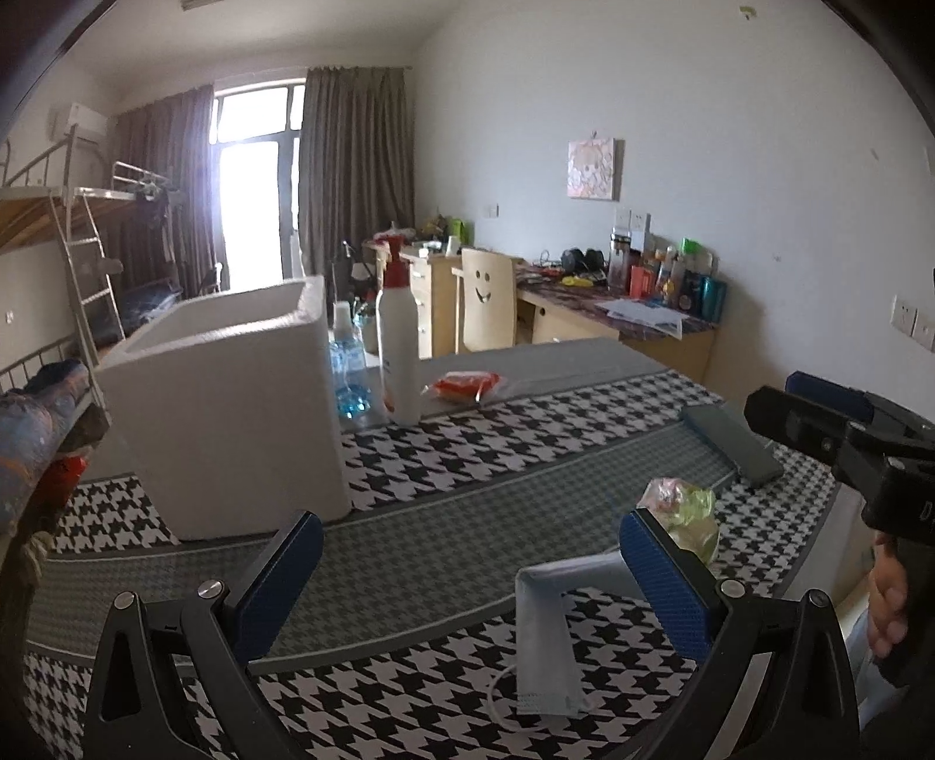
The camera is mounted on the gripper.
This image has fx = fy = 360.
Panning which way, left or right, would be sensible if you want the dark flat case at (x=731, y=439) centred in the shot?
A. left B. right

B

If the camera were pointing due north, would the small blue spray bottle at (x=348, y=375) be west or east of the folded face mask?
A. east B. west

B

For the slowest grab of the small crinkled pink-and-green bag at (x=684, y=509), should the gripper parked at the left or right edge of the picture be used?
A. right B. left

B

To give the folded face mask more sideways clearance from the white pump bottle at (x=399, y=357), which way should the folded face mask be slid in the image, right or left?
A. right B. left

A

Cutting a taut straight cable from the camera to each object, which object, the small blue spray bottle at (x=348, y=375) or the folded face mask, gets the longer cable?
A. the folded face mask B. the small blue spray bottle

B

